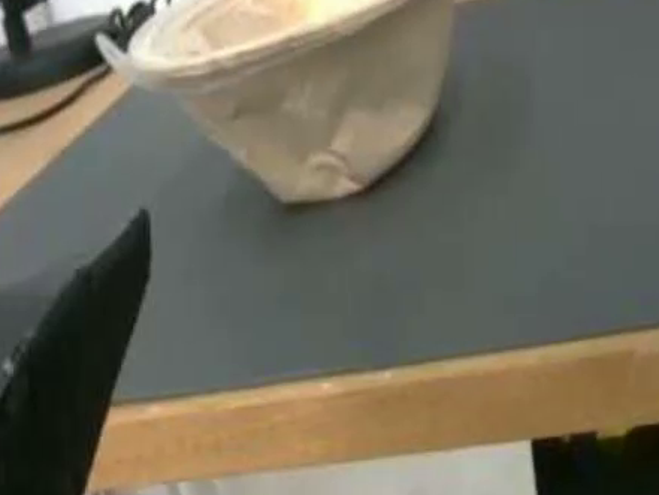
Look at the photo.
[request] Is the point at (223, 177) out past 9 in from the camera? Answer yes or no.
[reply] Yes.
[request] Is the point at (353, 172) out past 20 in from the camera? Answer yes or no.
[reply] No.
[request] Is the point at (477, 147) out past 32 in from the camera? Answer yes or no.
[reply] No.
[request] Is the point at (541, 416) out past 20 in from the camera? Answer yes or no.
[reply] No.
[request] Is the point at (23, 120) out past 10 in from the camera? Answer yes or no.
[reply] Yes.
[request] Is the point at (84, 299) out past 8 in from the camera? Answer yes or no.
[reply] No.
